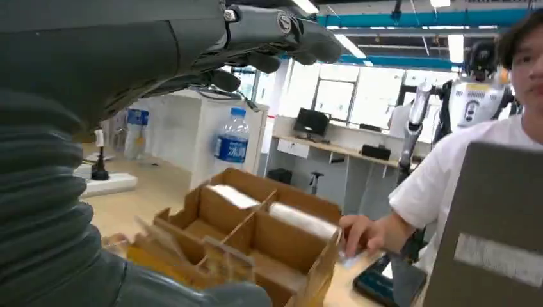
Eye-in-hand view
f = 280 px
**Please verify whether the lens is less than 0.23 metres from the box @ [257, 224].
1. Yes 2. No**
2.

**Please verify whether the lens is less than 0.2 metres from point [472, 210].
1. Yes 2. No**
2.

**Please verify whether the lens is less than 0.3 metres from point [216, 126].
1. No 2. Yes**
1.

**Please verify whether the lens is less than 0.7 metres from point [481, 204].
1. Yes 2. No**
1.

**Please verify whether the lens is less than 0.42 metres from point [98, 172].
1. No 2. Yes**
1.

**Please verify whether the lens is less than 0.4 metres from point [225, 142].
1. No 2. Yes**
1.

